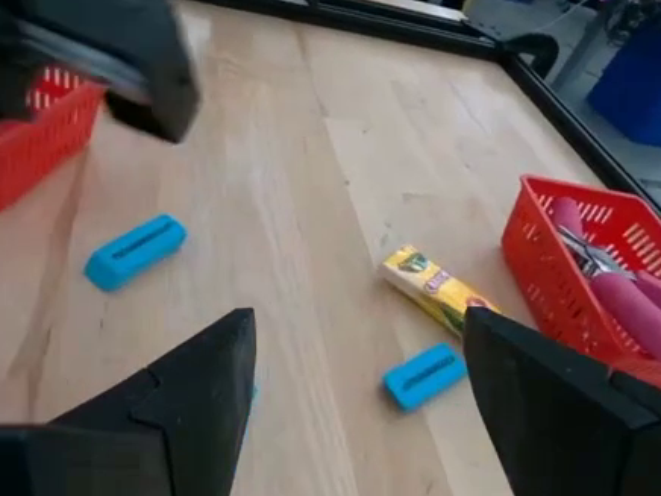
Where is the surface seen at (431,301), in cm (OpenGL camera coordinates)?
(6.1, -3.3, -30.5)

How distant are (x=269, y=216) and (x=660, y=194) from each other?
2.90 metres

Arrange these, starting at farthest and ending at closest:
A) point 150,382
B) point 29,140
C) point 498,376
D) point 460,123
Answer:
point 460,123
point 29,140
point 498,376
point 150,382

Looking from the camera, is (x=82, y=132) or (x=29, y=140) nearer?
(x=29, y=140)

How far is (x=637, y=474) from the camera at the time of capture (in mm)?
59

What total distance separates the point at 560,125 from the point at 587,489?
1.981ft

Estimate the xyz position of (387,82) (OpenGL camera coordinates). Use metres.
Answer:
(0.062, 0.184, -0.547)

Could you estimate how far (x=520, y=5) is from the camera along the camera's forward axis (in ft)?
12.21

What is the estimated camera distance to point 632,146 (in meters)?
2.96

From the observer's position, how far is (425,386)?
0.871 ft

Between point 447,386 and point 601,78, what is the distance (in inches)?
136.01

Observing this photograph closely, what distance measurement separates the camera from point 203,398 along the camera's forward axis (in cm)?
7.1

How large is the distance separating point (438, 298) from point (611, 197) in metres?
0.18

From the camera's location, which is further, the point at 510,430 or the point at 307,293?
the point at 307,293

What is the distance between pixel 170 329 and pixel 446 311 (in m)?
0.16

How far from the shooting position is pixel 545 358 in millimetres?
80

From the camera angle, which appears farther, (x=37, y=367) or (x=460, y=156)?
(x=460, y=156)

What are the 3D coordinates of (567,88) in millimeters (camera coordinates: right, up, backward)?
(1478, 995, -3102)

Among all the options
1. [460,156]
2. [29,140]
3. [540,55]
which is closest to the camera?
[29,140]

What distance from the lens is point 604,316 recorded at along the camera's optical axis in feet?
0.90

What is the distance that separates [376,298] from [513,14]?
3834 millimetres

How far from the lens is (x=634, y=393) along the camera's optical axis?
0.07 metres

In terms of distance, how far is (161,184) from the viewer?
32.9cm
